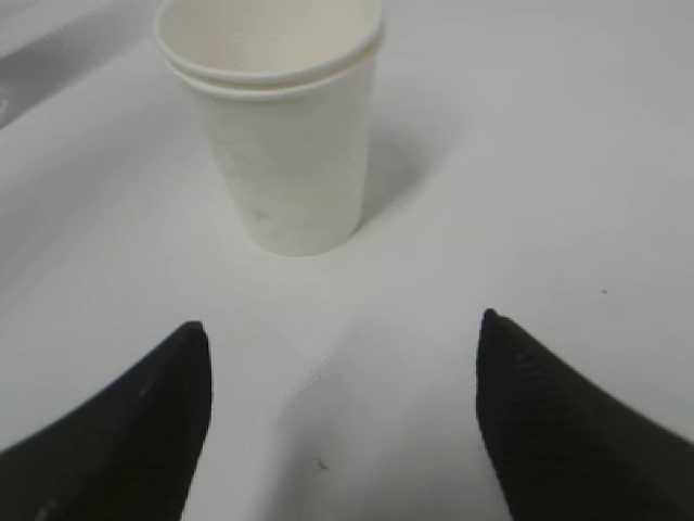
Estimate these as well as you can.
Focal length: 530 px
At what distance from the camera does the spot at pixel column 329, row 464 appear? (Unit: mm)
163 millimeters
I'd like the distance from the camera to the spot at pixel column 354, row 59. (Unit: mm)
162 millimeters
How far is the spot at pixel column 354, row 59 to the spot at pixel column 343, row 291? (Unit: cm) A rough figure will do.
9 centimeters
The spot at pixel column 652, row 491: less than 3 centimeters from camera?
no
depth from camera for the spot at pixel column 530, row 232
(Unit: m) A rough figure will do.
0.22 meters
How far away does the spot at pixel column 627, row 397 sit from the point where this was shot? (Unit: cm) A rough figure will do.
17 centimeters
